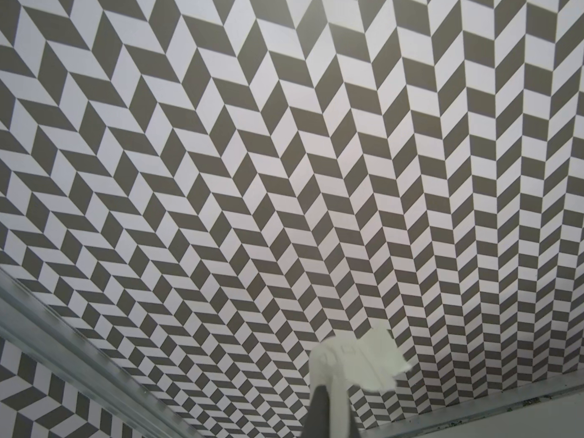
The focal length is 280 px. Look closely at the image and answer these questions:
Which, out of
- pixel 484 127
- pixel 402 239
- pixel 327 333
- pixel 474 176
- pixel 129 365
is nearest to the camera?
pixel 484 127

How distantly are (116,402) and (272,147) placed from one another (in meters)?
0.392

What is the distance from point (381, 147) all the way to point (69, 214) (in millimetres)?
324

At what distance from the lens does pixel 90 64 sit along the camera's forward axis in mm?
250

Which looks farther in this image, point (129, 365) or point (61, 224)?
point (129, 365)

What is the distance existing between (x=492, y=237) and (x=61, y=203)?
46.4 centimetres

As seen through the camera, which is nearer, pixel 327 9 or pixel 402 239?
pixel 327 9

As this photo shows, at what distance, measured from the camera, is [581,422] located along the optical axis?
1.181 ft

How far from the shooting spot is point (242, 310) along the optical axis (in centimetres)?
37.0

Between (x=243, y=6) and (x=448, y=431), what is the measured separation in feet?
1.961

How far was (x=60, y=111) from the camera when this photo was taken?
0.879ft

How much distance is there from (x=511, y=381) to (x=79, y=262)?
634mm

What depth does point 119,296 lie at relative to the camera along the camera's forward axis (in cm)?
36.2

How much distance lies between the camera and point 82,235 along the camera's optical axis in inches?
12.78

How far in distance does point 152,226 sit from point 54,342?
0.620 ft

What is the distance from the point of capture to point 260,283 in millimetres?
350

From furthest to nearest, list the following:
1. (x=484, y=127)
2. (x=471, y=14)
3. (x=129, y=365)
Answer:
(x=129, y=365), (x=484, y=127), (x=471, y=14)

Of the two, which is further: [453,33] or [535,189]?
[535,189]

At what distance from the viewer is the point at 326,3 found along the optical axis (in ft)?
0.721

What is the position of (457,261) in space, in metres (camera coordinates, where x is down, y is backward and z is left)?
(0.049, -0.324, -0.203)

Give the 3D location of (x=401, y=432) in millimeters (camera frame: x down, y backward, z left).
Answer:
(350, -458, -191)

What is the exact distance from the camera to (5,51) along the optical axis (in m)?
0.249

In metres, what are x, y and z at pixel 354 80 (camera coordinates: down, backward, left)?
(-0.110, -0.241, -0.055)
